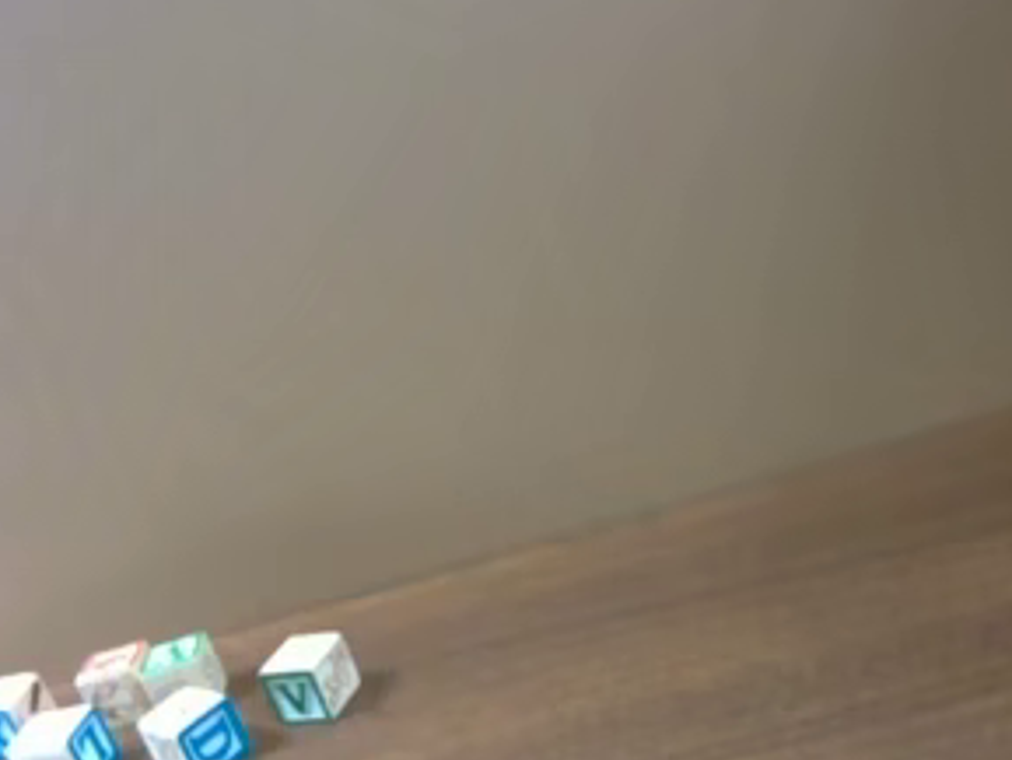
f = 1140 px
The breadth of the pale cube at (306,677) is about 42 millimeters.
From the viewpoint of this photo, the pale cube at (306,677) is 516 millimeters away.
